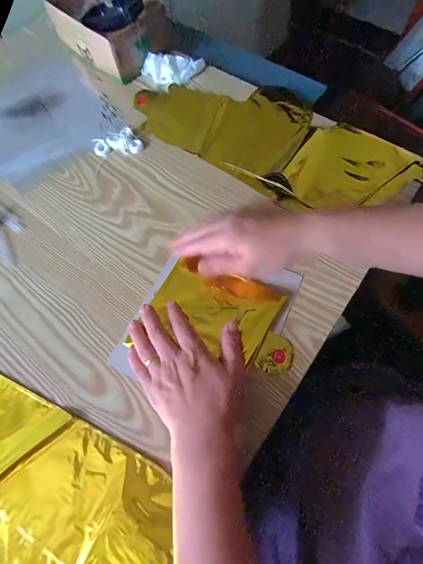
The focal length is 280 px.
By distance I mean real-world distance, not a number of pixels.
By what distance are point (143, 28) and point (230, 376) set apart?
56.0cm

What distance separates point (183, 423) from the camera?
24.5cm

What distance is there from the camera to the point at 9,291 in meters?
0.364

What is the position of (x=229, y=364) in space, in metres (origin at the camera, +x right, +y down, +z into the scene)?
(0.018, 0.081, 0.276)

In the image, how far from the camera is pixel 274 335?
1.052ft

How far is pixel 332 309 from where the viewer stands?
0.325 meters

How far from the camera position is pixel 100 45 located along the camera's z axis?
445 millimetres

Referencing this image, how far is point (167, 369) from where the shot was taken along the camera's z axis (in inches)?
11.00

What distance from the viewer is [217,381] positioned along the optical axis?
0.866ft

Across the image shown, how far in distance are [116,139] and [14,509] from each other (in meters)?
0.476

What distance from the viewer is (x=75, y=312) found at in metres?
0.350

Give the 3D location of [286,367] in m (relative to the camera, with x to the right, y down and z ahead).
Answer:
(0.083, 0.094, 0.306)

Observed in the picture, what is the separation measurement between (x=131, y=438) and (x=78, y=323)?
14.6cm

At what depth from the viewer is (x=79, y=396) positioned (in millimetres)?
311

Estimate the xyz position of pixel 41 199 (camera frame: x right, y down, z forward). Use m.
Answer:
(-0.249, -0.121, 0.408)

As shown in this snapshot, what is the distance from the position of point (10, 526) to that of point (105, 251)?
29.8 cm

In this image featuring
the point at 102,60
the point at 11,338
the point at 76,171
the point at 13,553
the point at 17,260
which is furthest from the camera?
the point at 102,60

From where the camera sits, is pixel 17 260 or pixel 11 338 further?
pixel 17 260

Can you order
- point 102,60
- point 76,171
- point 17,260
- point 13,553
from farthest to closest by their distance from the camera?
point 102,60
point 76,171
point 17,260
point 13,553

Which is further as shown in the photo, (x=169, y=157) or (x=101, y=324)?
(x=169, y=157)

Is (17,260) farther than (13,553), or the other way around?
(17,260)

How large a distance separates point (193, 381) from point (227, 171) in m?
0.298

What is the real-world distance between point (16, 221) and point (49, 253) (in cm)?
7.7
